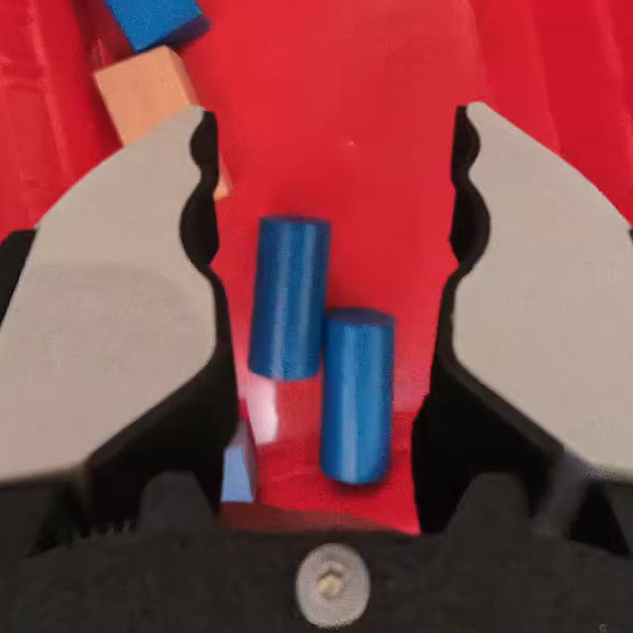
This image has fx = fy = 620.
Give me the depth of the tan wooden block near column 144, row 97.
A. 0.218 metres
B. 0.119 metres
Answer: A
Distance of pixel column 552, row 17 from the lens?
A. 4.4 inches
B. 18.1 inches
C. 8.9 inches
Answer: C
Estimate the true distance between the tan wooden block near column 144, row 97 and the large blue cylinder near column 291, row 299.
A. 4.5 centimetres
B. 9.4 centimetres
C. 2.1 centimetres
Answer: B
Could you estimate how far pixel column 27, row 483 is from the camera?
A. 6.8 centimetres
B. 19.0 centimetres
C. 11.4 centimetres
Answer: A
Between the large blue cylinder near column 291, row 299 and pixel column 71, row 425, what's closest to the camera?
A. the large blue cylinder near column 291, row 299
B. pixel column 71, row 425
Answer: B
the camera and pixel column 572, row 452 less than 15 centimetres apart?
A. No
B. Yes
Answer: B
